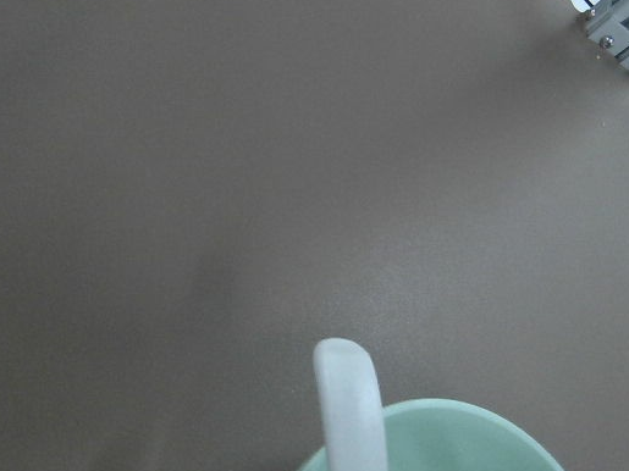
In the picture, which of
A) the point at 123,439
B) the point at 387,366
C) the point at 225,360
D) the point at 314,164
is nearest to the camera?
the point at 123,439

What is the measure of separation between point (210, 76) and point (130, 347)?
13.3 centimetres

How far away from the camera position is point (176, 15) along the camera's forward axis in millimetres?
276

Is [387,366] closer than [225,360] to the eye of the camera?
No

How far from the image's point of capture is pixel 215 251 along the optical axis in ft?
0.775

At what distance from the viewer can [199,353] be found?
0.217 m

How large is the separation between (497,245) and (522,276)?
0.068ft

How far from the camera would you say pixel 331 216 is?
267mm

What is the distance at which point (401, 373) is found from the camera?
0.820ft

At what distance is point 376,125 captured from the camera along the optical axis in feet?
0.996

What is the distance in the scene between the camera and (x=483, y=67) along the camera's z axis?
0.361m

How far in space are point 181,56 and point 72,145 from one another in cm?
7.1

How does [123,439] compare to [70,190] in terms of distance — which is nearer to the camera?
[123,439]

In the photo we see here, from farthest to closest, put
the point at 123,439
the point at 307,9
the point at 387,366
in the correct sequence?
the point at 307,9
the point at 387,366
the point at 123,439

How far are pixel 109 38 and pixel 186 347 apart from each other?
0.143 meters

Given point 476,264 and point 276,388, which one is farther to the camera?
point 476,264

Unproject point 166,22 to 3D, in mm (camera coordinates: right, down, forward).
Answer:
(-70, -102, 272)

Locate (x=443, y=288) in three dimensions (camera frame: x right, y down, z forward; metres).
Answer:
(0.064, 0.026, 0.279)

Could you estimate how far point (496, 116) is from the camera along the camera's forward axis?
348 millimetres

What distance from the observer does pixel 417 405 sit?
181mm

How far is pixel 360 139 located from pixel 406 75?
0.063 meters

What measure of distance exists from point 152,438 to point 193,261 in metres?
0.069

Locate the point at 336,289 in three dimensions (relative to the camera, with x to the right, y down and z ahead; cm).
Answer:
(1.0, 2.4, 25.3)
